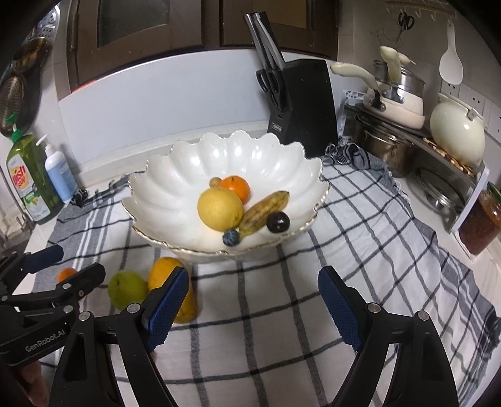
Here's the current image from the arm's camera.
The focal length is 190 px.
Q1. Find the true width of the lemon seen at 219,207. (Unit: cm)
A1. 5.7 centimeters

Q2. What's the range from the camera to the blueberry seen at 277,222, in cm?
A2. 23.0 centimeters

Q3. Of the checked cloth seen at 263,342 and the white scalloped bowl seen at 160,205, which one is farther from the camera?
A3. the white scalloped bowl

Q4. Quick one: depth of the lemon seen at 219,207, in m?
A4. 0.217 meters

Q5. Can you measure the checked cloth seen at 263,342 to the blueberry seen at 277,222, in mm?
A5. 137 millimeters

